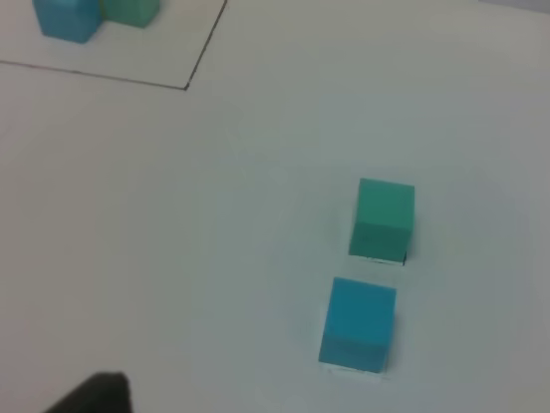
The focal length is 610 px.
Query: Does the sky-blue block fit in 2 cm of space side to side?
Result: nope
